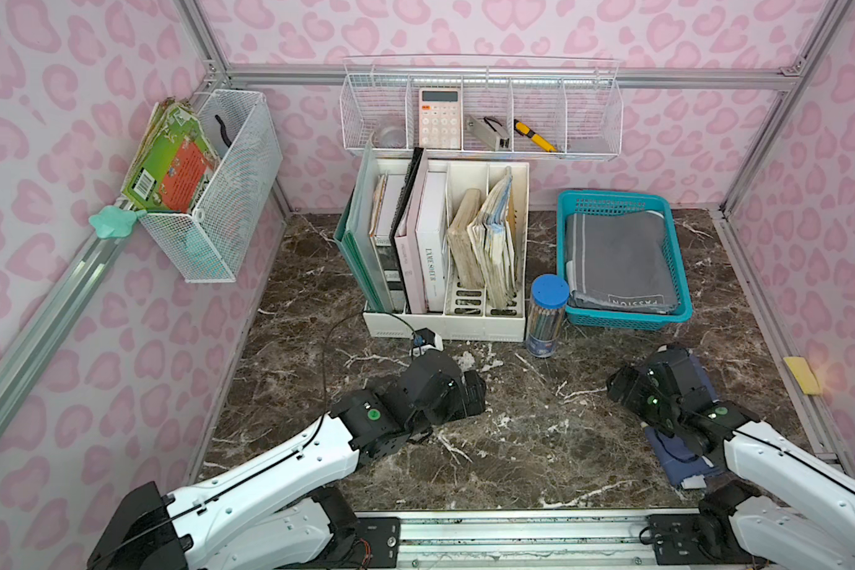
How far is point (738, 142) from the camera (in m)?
1.117
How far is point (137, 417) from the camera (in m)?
0.757
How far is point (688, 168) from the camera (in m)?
1.184
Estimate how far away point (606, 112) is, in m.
1.018
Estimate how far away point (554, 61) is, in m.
0.968
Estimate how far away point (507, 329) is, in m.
0.950
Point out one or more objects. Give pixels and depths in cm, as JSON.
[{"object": "grey pillowcase with white stripe", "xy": [615, 260], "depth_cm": 101.2}, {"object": "pink calculator", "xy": [439, 108], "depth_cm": 96.5}, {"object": "brown paper envelopes", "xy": [482, 249], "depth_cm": 88.0}, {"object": "grey stapler", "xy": [487, 128], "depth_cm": 101.1}, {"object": "green folder", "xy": [353, 240], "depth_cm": 77.3}, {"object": "white file organiser", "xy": [454, 233], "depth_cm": 92.6}]
